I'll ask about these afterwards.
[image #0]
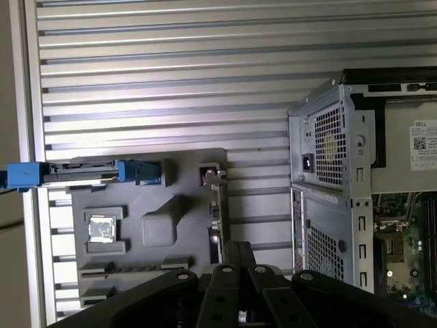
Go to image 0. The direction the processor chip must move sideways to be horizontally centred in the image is right.
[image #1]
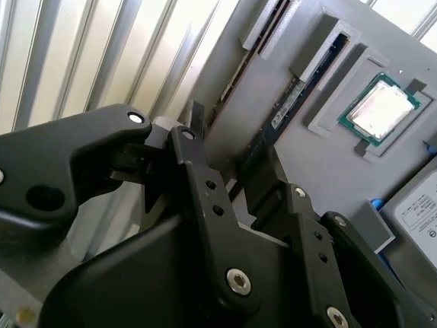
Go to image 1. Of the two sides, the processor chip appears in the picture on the right.
